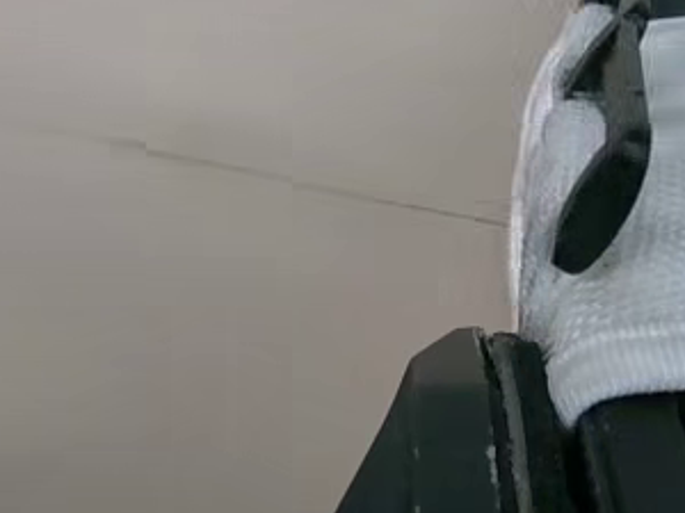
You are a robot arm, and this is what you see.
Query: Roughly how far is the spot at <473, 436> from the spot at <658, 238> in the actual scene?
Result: ~2.8 centimeters
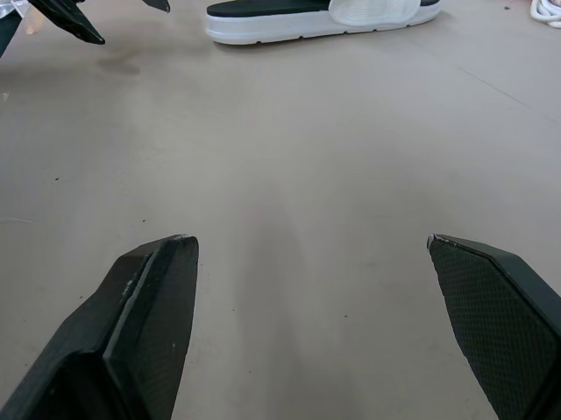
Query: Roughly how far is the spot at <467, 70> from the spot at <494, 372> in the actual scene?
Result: ~28.3 centimeters
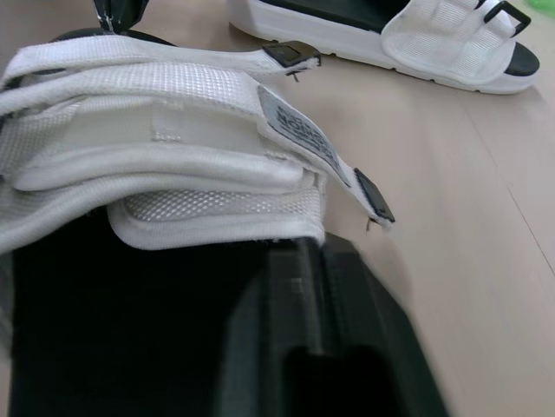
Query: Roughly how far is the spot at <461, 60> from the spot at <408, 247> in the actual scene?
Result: ~18.3 centimeters
